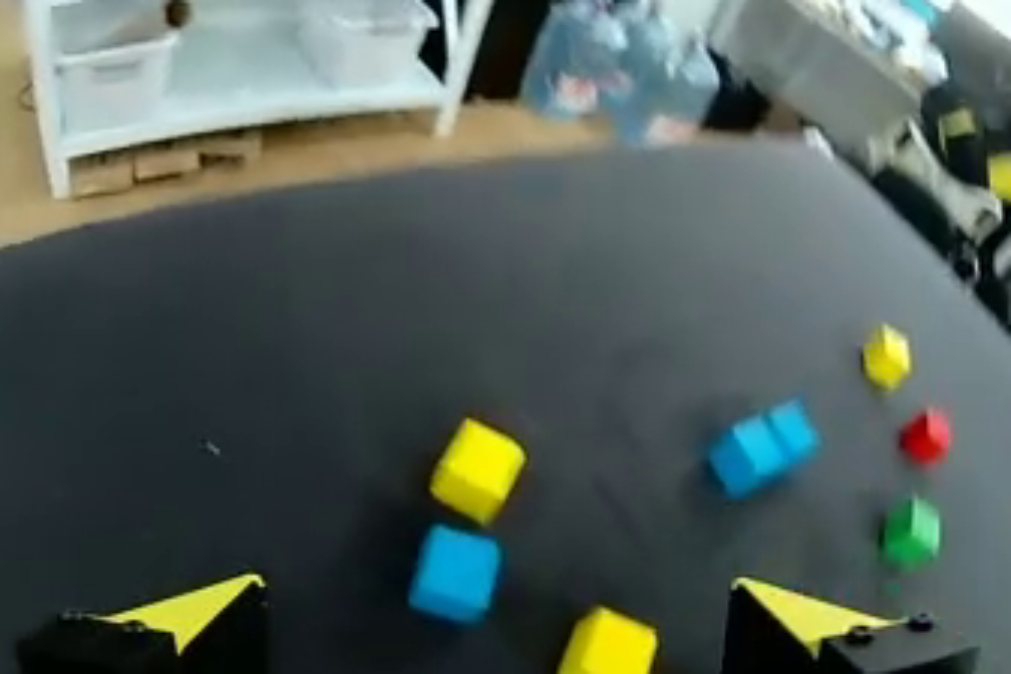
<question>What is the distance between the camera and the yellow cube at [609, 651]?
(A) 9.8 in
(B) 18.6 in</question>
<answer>(A)</answer>
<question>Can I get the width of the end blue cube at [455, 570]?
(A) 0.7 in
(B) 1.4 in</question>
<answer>(B)</answer>
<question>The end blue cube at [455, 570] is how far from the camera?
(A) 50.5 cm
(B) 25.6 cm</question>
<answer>(B)</answer>
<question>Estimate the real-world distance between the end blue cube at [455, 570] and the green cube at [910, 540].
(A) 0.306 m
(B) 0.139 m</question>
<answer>(A)</answer>
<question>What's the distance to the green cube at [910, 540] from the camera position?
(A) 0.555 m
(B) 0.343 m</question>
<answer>(B)</answer>
